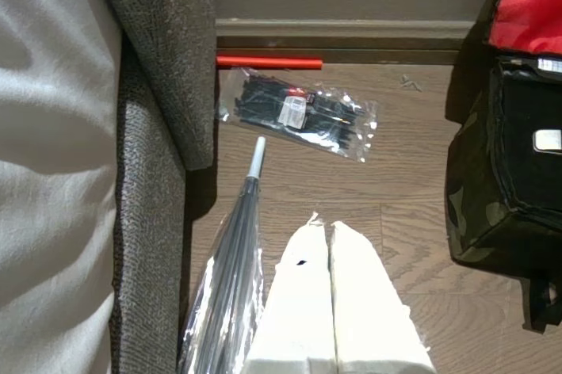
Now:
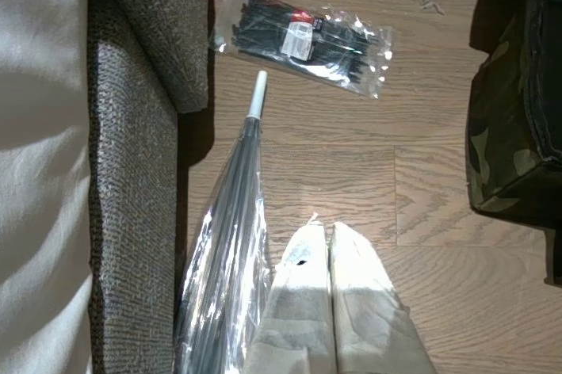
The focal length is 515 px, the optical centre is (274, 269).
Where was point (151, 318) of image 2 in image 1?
[158, 345]
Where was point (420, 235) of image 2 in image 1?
[405, 284]
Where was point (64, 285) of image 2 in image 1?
[94, 293]
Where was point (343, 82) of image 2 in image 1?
[333, 148]
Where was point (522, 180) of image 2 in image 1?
[495, 230]
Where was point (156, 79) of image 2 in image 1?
[170, 137]
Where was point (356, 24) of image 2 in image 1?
[344, 98]
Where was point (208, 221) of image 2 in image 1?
[209, 269]
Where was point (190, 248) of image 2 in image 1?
[192, 295]
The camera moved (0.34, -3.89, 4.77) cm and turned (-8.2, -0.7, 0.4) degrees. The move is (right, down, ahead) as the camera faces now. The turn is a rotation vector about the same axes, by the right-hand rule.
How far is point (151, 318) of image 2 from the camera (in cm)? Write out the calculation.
Match in image 1: (158, 345)
Lens distortion: small
Corrected for the turn = (158, 345) rotated by (8.2, 0.7, -0.4) degrees = (166, 271)
Disparity in y = 271 - 318 = -47 px
Pixels from centre = 271 - 269 = 2 px
Depth = (focal length * move down - pixels from centre * move ahead) / disparity = (515 * (-3.89) - 2 * 4.77) / (-47) = (-2003.35 - 9.54) / (-47) = -2012.89 / (-47) = 42.8 cm
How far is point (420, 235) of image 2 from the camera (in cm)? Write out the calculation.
Match in image 1: (405, 284)
Lens distortion: small
Corrected for the turn = (405, 284) rotated by (8.2, 0.7, -0.4) degrees = (412, 209)
Disparity in y = 209 - 235 = -26 px
Pixels from centre = 209 - 269 = -60 px
Depth = (focal length * move down - pixels from centre * move ahead) / disparity = (515 * (-3.89) - (-60) * 4.77) / (-26) = (-2003.35 - (-286.2)) / (-26) = -1717.15 / (-26) = 66.0 cm
